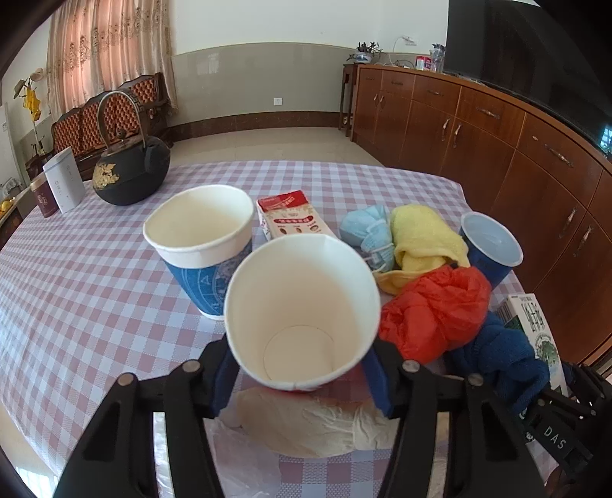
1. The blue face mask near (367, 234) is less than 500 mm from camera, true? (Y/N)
Y
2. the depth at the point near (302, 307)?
130 mm
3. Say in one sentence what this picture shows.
A gripper holds a paper cup over a checkered tablecloth cluttered with cups, cloths, bags and cartons.
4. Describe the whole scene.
A black gripper is holding a white-rimmed paper cup above a table with a checkered cloth, where other cups, crumpled cloths, a red plastic bag and small cartons are gathered. A dark kettle and a white canister stand toward the far left of the table. Behind it are a patterned curtain, a wooden seat and a long row of brown wooden cabinets.
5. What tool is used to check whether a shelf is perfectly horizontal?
A spirit level
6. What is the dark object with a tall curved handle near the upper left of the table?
A black kettle or teapot
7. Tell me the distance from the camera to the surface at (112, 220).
275 mm
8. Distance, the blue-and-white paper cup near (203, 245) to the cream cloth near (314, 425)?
105 mm
